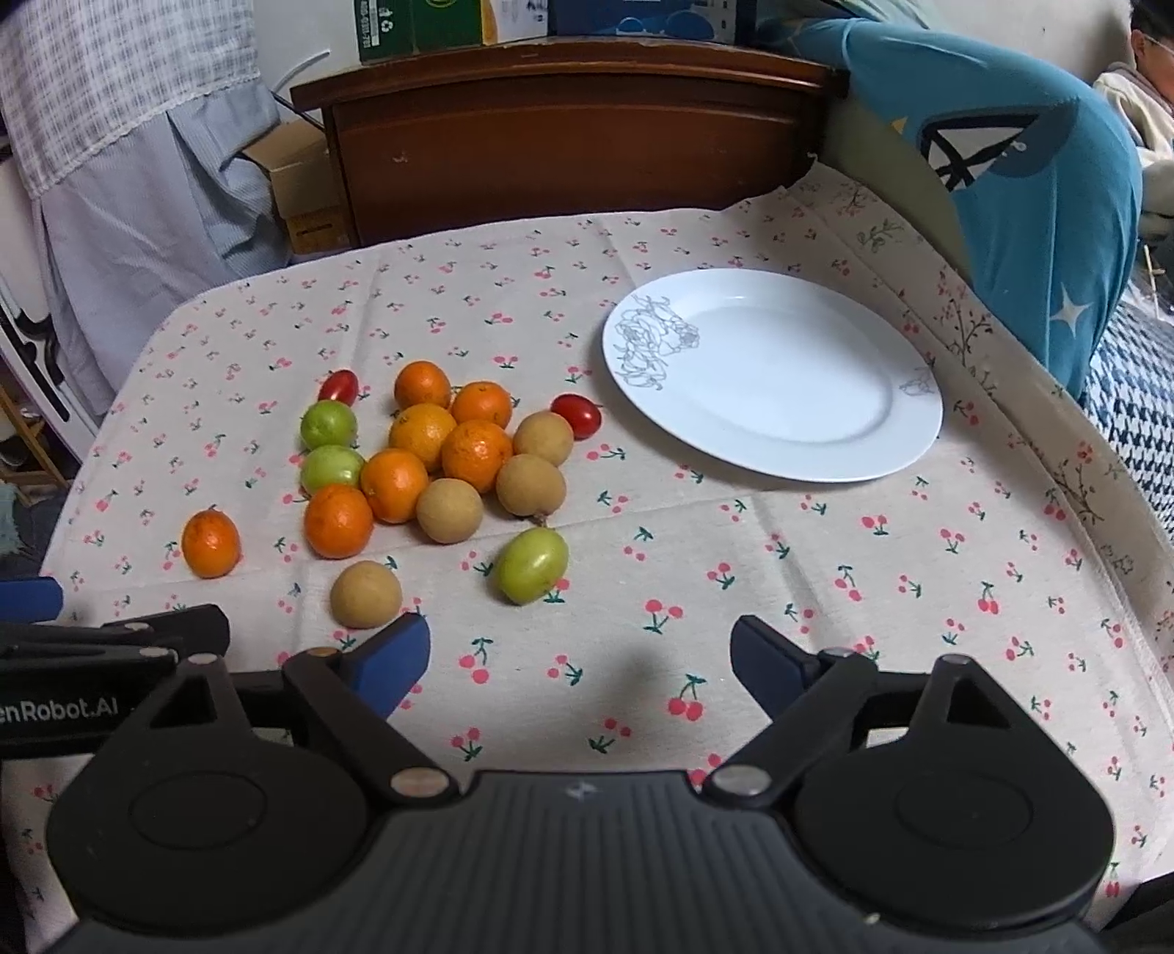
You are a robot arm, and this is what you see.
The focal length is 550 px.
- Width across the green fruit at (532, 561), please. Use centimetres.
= 3.1
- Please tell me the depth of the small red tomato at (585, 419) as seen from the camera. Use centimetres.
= 26.0
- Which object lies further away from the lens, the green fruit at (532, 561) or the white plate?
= white plate
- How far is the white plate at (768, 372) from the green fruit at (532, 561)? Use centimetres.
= 18.4
